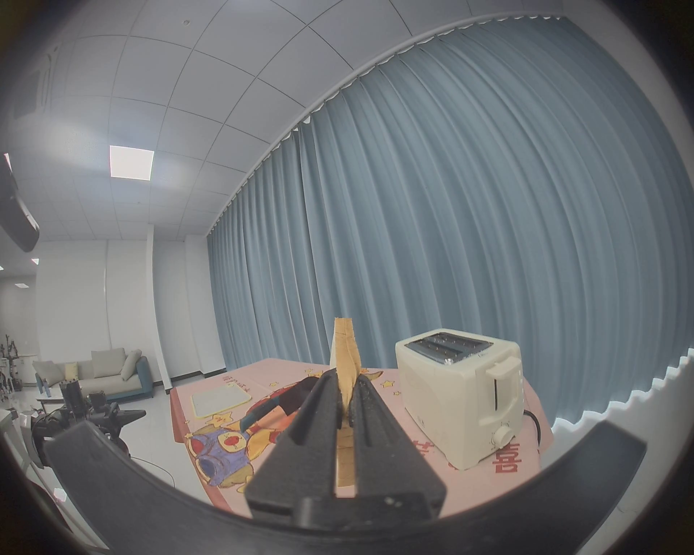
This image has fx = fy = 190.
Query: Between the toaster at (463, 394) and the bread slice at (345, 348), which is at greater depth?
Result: the toaster
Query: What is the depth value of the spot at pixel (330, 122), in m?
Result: approximately 1.333 meters
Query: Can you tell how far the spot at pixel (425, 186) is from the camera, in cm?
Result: approximately 100.5 centimeters
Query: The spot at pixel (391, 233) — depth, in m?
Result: approximately 1.090 meters
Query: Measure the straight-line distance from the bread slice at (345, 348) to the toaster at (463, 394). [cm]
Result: approximately 18.4 centimeters
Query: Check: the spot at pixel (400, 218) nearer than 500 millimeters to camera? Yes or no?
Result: no
